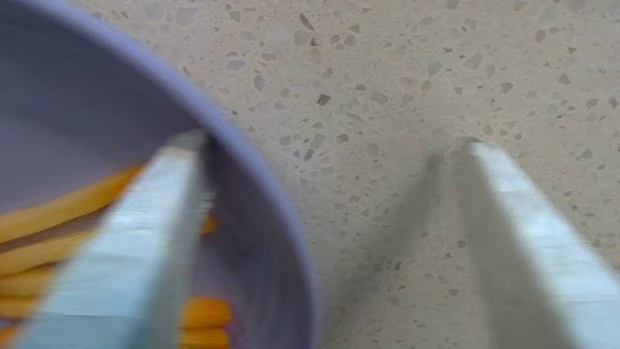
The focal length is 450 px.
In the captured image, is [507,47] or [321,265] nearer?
[507,47]

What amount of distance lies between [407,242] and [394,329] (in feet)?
0.14

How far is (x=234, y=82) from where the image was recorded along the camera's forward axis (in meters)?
0.12

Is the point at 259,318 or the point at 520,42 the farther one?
the point at 259,318

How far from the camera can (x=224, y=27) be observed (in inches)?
4.54

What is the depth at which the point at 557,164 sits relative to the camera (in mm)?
134

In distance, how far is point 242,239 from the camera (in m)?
0.14

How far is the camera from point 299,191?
139mm

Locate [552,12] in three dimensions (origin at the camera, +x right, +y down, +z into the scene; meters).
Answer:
(0.060, -0.040, 0.112)

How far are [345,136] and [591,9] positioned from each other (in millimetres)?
68

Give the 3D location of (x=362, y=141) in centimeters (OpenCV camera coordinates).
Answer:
(1.5, -1.0, 13.1)

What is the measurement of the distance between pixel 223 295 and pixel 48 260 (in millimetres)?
58

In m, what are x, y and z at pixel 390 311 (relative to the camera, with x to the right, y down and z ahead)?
(0.029, 0.050, 0.165)

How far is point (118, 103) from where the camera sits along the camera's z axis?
4.79 inches

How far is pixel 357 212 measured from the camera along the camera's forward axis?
0.471 ft

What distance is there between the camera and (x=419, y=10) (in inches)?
4.42

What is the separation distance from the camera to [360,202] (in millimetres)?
142

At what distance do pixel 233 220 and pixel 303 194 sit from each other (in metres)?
0.02

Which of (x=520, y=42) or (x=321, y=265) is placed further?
(x=321, y=265)

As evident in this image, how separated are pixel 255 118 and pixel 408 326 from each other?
9.9 cm

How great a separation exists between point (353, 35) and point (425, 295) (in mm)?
96
